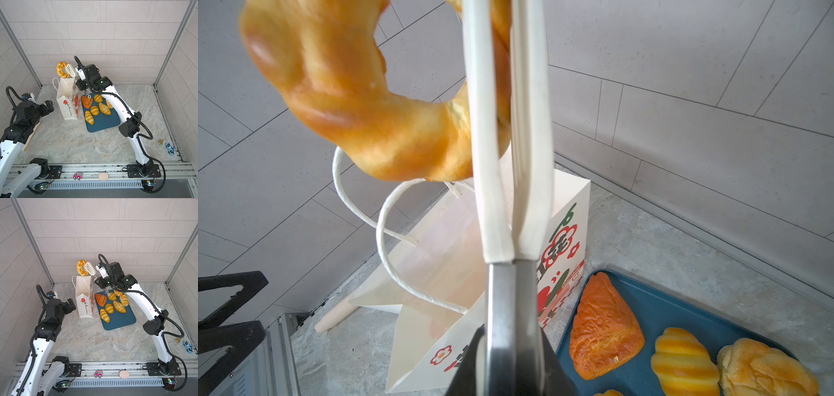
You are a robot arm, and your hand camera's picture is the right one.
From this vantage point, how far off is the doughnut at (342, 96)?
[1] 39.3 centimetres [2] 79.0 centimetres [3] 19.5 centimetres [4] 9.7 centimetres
4

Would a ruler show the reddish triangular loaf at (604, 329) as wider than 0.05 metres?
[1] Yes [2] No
1

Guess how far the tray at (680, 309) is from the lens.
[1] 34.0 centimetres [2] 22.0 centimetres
1

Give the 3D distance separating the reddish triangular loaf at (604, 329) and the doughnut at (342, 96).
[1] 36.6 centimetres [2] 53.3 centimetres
1

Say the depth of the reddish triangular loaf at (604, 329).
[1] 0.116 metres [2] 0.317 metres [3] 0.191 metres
2

